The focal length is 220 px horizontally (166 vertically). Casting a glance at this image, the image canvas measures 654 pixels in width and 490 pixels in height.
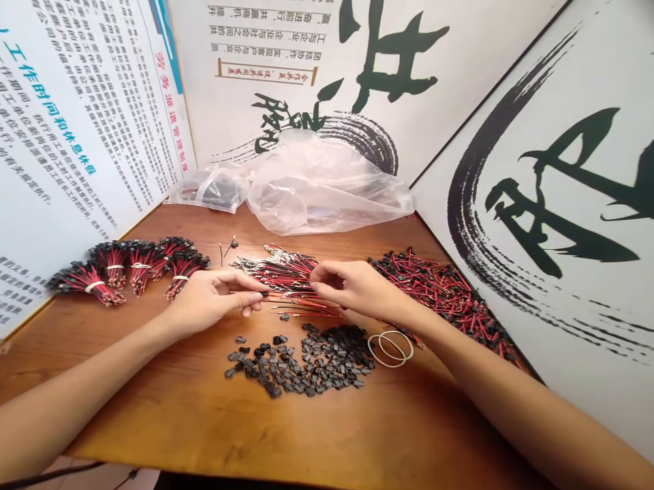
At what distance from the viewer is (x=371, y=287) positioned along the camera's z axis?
251 mm

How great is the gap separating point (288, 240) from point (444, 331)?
0.288m

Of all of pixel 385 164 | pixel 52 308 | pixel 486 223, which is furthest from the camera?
pixel 385 164

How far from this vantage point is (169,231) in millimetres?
364

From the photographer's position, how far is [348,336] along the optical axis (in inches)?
12.17

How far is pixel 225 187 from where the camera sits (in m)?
0.470

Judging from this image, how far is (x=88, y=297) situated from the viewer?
0.771ft

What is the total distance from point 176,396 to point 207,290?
15.5cm

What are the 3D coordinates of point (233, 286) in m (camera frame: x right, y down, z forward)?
(-0.113, 0.068, 0.249)

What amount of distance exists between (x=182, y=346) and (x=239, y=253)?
20.4cm

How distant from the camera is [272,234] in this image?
17.12 inches

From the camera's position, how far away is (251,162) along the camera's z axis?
57.0cm

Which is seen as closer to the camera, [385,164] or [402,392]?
[402,392]

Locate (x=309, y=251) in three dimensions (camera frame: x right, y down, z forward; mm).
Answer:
(-34, 17, 427)

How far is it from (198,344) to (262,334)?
82 mm

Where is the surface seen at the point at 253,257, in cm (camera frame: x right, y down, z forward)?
(-12.8, 3.0, 37.0)

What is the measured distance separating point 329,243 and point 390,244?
130 millimetres

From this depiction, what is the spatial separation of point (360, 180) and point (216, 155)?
1.270 ft

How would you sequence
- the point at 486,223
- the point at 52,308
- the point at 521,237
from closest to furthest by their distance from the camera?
the point at 52,308 → the point at 521,237 → the point at 486,223

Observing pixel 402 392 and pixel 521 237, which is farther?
pixel 521 237

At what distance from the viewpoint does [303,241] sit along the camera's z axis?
1.467 ft

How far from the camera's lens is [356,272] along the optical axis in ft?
0.830

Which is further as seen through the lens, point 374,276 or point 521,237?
point 521,237
